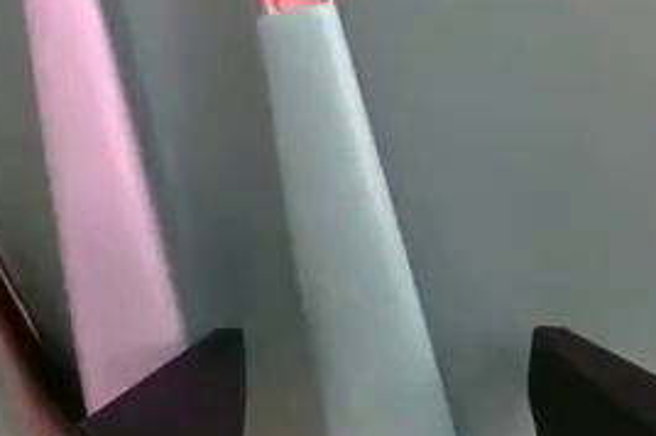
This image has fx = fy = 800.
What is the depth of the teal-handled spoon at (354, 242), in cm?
10.8
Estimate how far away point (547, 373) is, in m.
0.102
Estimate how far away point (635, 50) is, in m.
0.107
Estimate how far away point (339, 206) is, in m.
0.110
